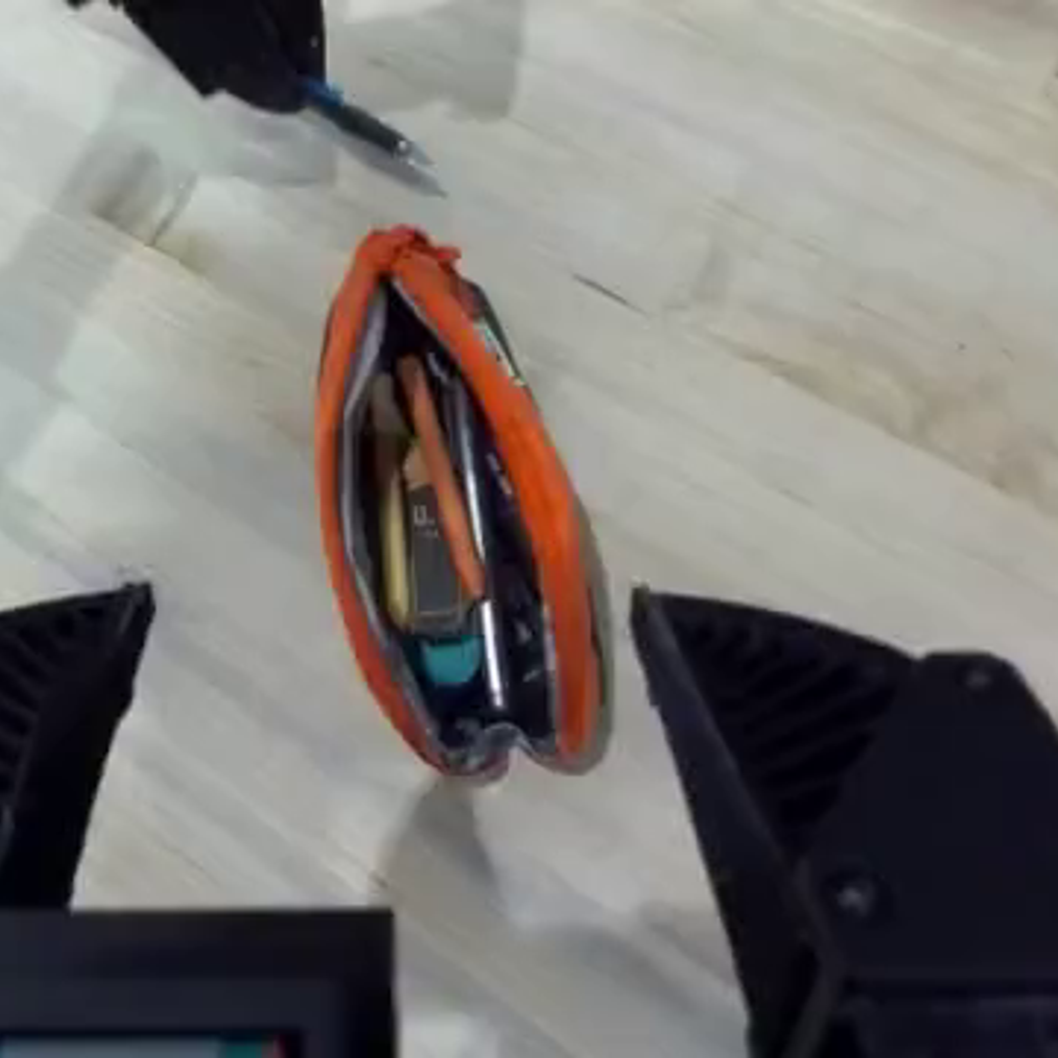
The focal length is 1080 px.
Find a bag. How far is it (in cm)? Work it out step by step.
Pixel: (456, 527)
Endpoints: (365, 239), (517, 746)
Size in pixels = sqrt((517 - 365)**2 + (746 - 239)**2) = 529 px
Actual size ~ 20.8 cm
Depth = focal length * actual size / size in pixels = 1080 * 20.8 / 529 = 42.5 cm
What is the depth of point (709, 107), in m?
0.52
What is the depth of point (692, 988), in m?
0.41
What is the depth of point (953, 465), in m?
0.45
